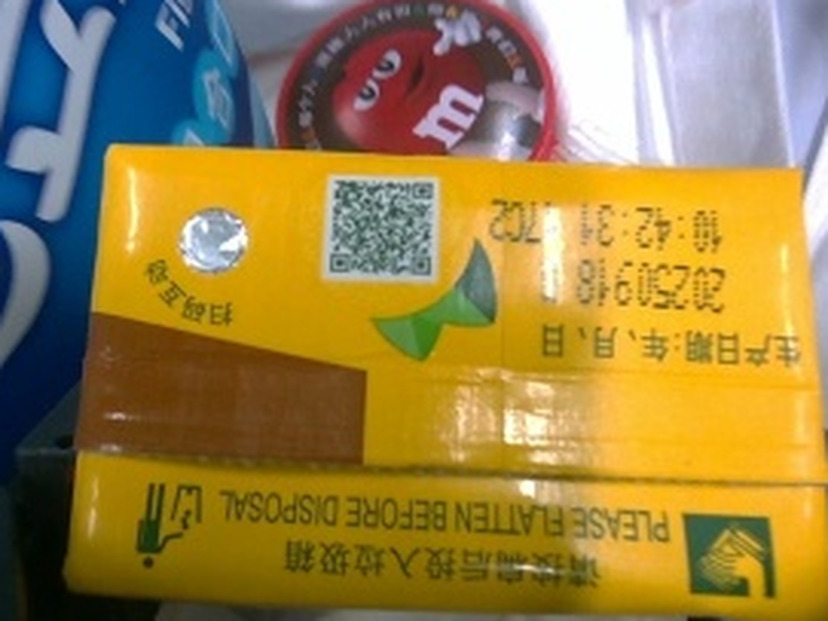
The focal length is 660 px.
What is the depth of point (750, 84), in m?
0.136
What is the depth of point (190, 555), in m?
0.067
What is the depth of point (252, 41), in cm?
20.8
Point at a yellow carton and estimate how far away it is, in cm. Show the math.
Location: (453, 380)
Opposite edges: (87, 365), (819, 403)
Apparent size = √((819 - 87)² + (403 - 365)²) = 733 px
Physical size ≈ 7.7 cm
Distance = focal length · physical size / apparent size = 660 · 7.7 / 733 = 6.9 cm
